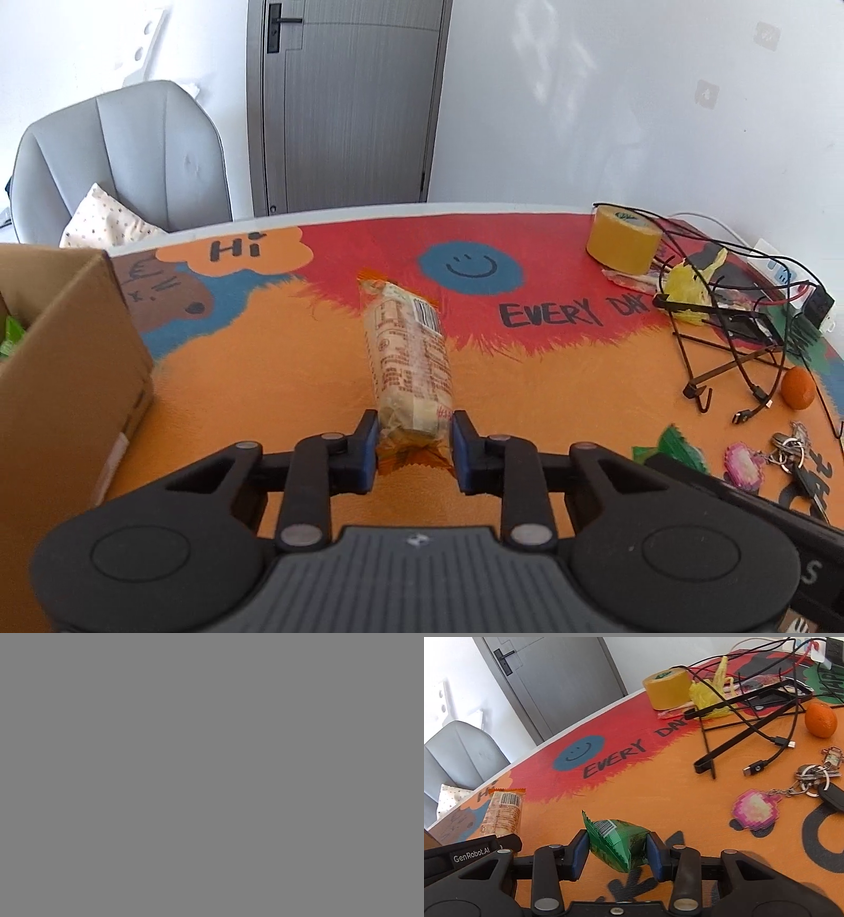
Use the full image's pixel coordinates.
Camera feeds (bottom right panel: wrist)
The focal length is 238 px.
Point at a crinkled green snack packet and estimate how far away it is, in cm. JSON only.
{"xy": [615, 842], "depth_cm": 12.2}
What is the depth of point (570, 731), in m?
0.476
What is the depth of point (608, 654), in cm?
170.0
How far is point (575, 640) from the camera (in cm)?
158.2
